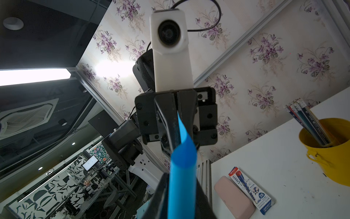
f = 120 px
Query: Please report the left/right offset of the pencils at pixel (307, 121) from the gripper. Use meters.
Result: Right 0.326 meters.
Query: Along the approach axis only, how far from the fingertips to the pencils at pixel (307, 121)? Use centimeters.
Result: About 20.1 centimeters.
